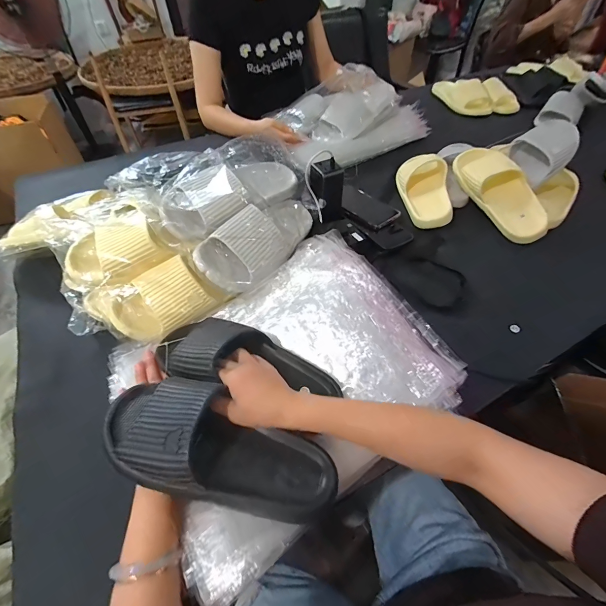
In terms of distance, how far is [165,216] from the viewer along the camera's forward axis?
0.512m

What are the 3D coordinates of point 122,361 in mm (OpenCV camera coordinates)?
(-256, 82, 450)

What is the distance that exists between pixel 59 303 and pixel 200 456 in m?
0.393

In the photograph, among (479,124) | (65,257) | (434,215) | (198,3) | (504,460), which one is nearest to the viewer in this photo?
(504,460)

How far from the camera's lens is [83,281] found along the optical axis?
47.2 centimetres

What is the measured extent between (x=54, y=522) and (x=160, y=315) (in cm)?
28.1

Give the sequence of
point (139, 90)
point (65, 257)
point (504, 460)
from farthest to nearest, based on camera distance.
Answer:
1. point (139, 90)
2. point (65, 257)
3. point (504, 460)

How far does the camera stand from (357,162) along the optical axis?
852 mm

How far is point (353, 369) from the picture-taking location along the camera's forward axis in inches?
17.60

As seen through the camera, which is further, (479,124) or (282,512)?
(479,124)

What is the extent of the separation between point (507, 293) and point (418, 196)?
11.33 inches

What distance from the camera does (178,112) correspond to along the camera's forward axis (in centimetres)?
233.8

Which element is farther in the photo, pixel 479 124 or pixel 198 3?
pixel 479 124

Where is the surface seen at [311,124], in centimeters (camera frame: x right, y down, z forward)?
(2.4, -50.2, 89.4)

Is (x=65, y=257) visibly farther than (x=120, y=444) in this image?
Yes

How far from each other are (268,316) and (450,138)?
1.164 m

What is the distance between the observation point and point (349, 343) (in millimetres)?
460

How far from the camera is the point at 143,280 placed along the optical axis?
1.540 feet

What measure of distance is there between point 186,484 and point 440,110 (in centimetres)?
140.5

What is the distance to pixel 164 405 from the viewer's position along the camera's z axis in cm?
36.0

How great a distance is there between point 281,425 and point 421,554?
36.7 centimetres

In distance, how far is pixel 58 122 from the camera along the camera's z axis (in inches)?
81.13

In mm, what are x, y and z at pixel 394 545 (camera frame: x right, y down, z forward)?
(160, 425, 556)
